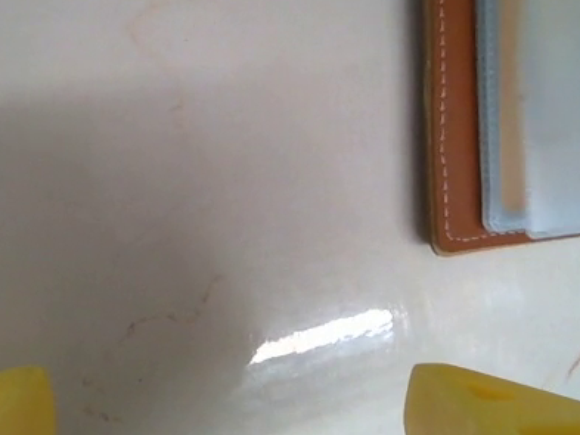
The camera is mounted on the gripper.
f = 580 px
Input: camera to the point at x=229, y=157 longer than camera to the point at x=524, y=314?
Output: nope
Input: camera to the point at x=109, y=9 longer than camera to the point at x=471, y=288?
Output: nope
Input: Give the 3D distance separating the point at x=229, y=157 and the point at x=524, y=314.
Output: ~3.6 in
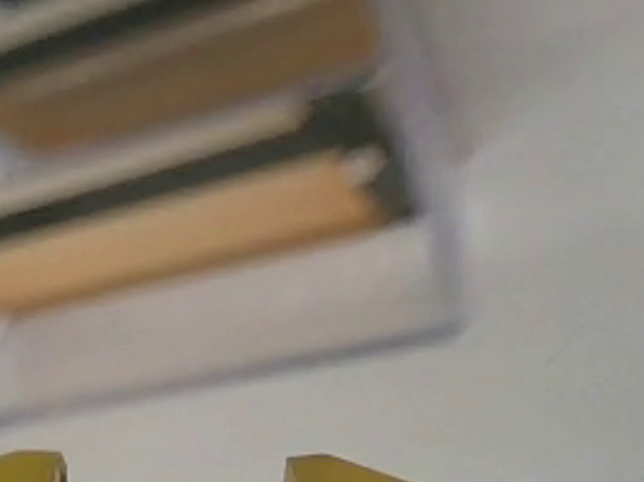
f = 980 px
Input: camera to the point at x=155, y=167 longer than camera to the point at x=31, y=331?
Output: nope
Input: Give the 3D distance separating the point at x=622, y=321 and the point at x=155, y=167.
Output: ~4.3 in
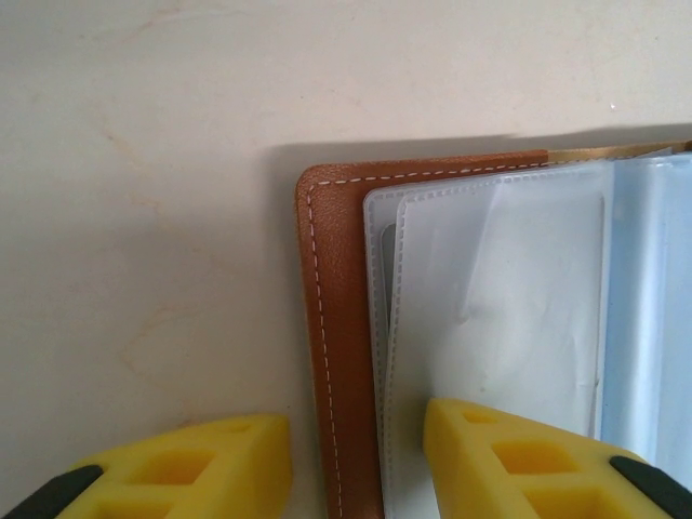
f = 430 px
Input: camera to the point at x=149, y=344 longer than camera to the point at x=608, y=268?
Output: nope
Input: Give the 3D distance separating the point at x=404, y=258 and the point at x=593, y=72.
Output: ~2.6 in
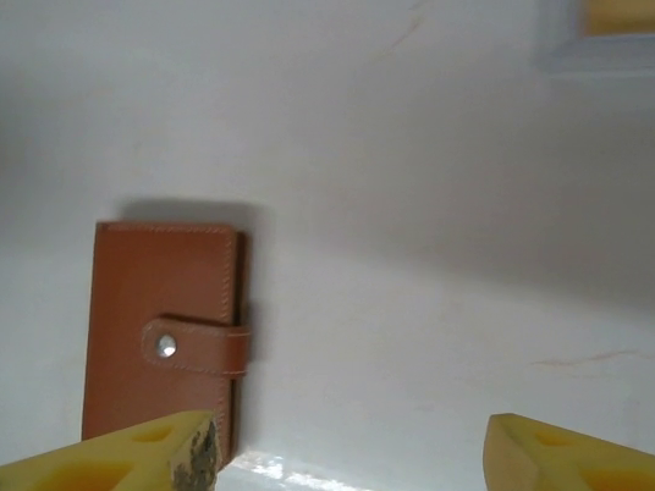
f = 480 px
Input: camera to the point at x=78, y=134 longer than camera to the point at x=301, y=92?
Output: yep
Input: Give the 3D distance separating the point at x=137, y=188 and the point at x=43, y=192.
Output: ~2.3 in
